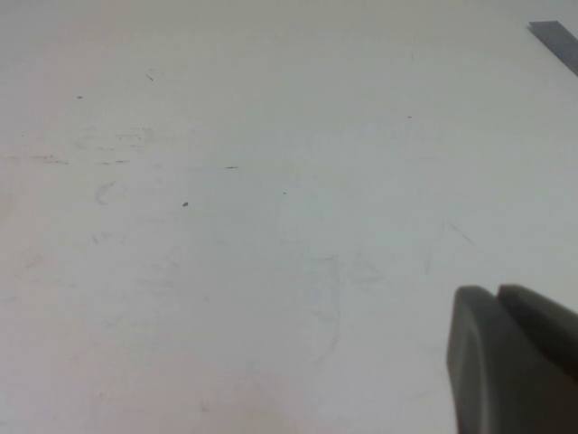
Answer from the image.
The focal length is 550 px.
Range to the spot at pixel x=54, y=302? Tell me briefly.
Estimated at 0.314 m.
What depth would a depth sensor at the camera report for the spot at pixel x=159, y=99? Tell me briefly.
0.487 m or so.
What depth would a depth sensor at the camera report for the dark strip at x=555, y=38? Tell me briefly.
Depth: 0.568 m.
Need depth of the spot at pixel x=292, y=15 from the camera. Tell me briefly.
0.633 m, roughly.
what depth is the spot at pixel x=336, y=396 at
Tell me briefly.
Roughly 0.265 m from the viewpoint.
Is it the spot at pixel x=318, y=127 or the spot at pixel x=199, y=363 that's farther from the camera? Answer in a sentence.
The spot at pixel x=318, y=127 is further.
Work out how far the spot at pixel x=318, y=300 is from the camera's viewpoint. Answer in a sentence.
It's 0.310 m away.
